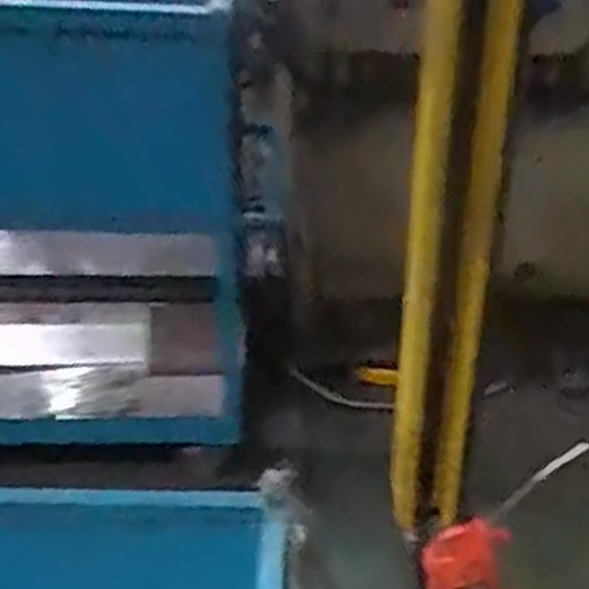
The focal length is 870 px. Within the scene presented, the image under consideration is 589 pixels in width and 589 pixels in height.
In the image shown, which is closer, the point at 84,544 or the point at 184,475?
the point at 84,544

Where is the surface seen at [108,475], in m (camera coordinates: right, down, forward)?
(-0.498, 0.488, 2.353)

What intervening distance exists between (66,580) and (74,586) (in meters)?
0.018

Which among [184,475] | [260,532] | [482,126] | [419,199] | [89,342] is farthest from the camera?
[89,342]

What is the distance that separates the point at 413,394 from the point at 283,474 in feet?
3.167

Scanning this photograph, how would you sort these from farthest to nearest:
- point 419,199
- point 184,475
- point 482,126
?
1. point 184,475
2. point 419,199
3. point 482,126

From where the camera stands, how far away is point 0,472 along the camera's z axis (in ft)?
7.459

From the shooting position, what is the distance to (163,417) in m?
2.441

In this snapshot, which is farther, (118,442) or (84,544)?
(118,442)

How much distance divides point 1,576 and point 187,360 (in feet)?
4.457

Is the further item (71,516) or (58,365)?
(58,365)

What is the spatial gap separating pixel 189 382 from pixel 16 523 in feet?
3.056

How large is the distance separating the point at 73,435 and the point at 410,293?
1876 mm

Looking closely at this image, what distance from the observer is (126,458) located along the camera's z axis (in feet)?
7.720

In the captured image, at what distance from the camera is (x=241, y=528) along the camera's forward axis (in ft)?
5.339

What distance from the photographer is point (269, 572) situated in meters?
1.521

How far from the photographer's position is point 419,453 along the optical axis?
71.5 cm

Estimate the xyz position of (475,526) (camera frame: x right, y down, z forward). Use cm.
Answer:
(14.0, 18.0, 65.1)

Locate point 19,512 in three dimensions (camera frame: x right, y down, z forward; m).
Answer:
(-0.502, 0.402, 1.616)

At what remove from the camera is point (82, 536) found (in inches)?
64.61

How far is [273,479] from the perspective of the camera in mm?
1622

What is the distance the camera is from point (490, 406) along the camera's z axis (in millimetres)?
2846

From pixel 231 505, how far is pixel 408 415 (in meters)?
0.980
